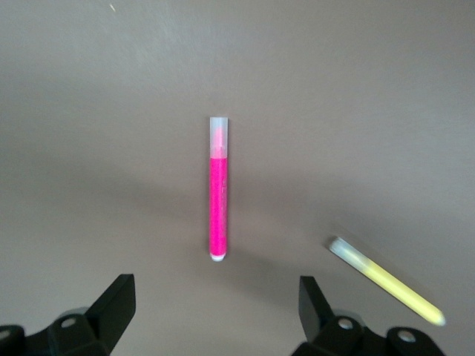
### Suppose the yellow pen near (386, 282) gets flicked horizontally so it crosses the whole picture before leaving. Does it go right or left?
left

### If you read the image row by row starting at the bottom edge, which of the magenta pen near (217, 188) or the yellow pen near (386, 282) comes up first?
the yellow pen

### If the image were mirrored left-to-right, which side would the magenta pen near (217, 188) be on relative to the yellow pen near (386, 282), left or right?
right

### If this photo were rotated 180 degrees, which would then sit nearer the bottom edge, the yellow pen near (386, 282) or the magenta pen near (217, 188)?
the magenta pen

